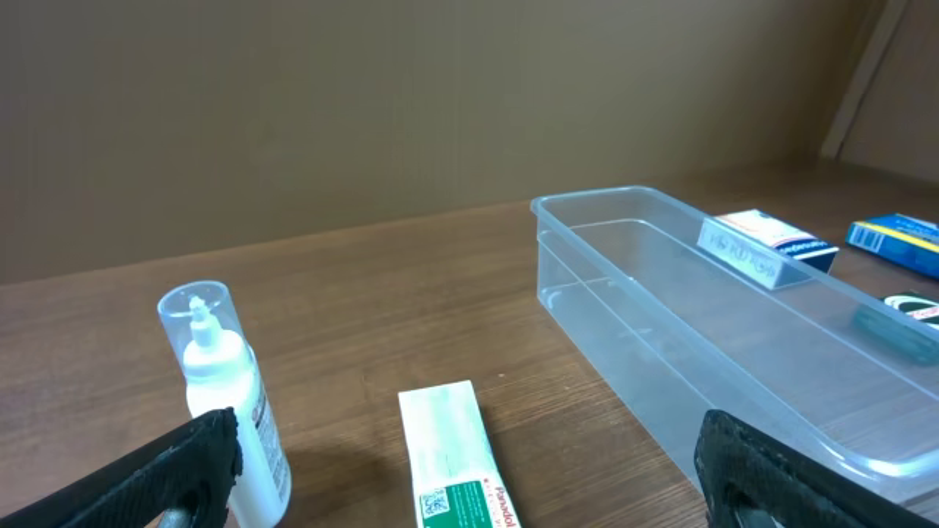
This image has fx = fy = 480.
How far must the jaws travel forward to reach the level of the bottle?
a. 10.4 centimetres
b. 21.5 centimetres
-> a
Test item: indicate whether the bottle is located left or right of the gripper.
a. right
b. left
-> b
